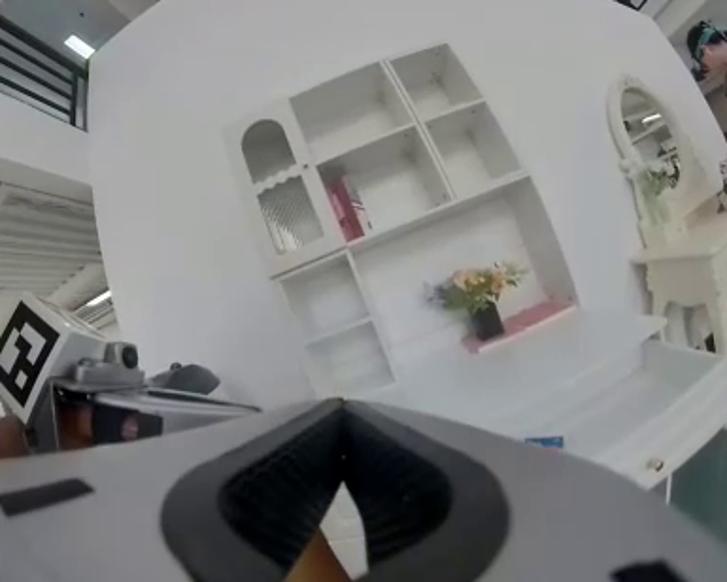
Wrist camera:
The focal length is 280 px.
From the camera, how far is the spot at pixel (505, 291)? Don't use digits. one hundred thirteen centimetres
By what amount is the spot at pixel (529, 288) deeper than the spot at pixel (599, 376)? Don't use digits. fifty-four centimetres
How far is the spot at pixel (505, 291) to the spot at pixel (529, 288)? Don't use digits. eleven centimetres
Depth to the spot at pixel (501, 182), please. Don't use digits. eighty-nine centimetres
